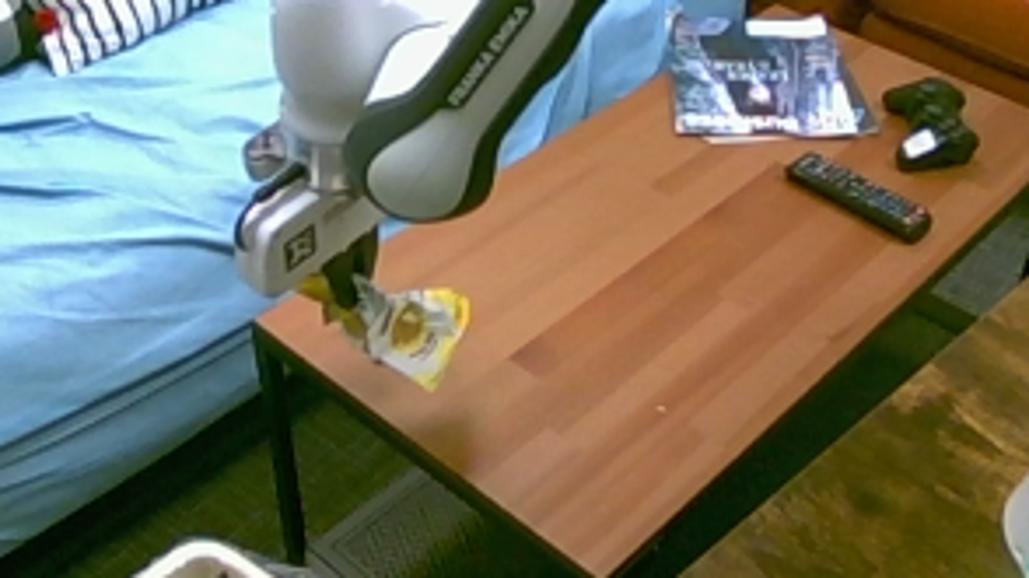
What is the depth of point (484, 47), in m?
0.83
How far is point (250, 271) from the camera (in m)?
1.00
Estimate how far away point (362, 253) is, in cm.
111.1
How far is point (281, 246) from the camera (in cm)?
100.6
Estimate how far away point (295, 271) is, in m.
1.03
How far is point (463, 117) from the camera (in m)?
0.86
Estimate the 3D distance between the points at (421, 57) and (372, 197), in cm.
19.9
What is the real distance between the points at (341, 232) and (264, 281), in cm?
7.8
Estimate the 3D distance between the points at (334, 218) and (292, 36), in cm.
18.0
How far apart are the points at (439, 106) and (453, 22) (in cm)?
9.8
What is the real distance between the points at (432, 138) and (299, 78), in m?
0.13
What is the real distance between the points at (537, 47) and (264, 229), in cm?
27.5
